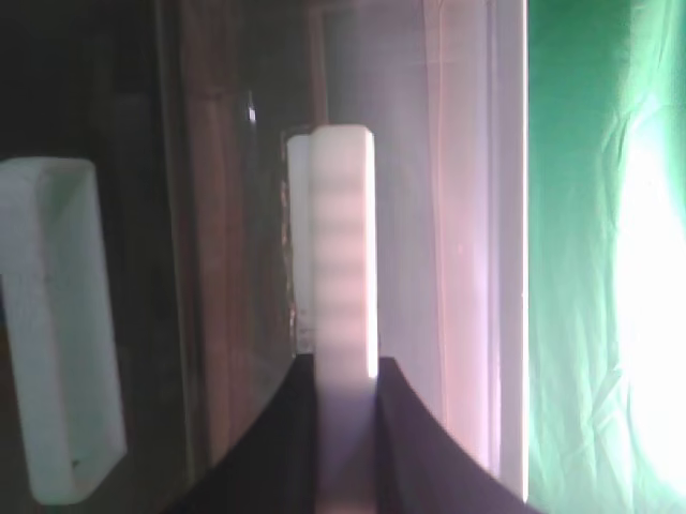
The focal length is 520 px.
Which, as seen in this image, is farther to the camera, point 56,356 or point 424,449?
point 56,356

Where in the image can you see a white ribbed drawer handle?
(343, 258)

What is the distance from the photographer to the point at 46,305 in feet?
0.482

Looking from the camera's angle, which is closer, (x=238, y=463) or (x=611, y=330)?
(x=238, y=463)

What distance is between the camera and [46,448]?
15.1cm

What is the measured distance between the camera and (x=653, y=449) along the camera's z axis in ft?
1.489

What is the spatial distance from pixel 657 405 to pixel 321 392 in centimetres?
45.8

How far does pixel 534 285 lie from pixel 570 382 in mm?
90

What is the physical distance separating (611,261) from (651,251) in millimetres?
34

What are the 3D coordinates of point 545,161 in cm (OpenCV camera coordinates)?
(16.7, -6.4, 44.3)

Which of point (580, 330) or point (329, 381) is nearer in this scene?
point (329, 381)

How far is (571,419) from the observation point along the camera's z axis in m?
0.457

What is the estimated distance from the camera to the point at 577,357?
0.453 m

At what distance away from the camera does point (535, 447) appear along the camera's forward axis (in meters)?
0.462

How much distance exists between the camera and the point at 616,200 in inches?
17.23

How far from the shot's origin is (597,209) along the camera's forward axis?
440mm

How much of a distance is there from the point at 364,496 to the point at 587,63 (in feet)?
1.400

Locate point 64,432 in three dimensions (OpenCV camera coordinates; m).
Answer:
(-0.081, 0.056, 0.153)
